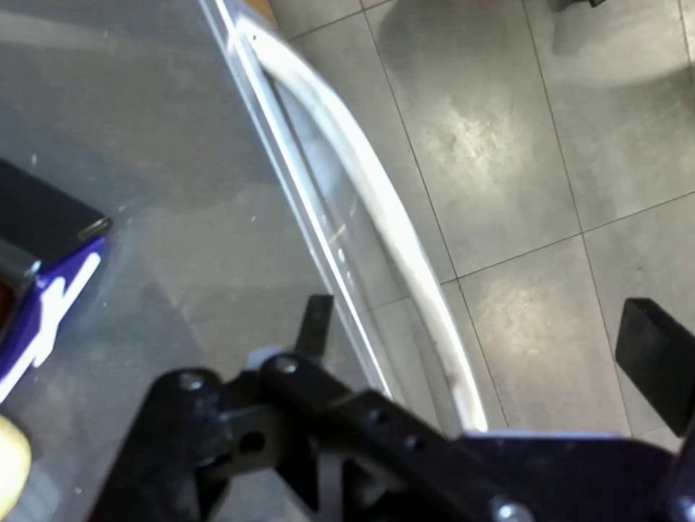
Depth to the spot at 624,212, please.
Somewhere near 44.9 in.

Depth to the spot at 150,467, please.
Somewhere near 3.4 in.

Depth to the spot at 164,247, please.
Somewhere near 11.1 in.

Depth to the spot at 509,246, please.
Somewhere near 45.7 in.

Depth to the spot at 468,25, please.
Somewhere near 40.2 in.

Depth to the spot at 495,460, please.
Somewhere near 3.4 in.

